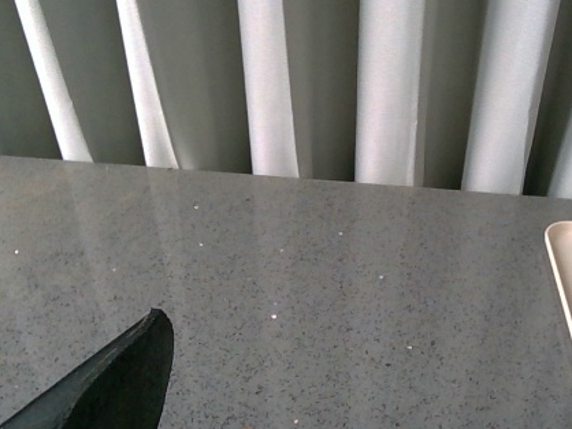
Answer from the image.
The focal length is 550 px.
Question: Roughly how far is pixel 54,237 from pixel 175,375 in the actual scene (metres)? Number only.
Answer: 0.25

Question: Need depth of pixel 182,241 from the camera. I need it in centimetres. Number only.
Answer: 57

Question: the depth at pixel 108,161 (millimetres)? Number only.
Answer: 745

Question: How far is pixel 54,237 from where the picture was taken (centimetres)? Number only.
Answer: 58

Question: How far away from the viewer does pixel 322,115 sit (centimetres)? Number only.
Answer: 66

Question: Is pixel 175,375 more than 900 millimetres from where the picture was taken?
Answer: No.

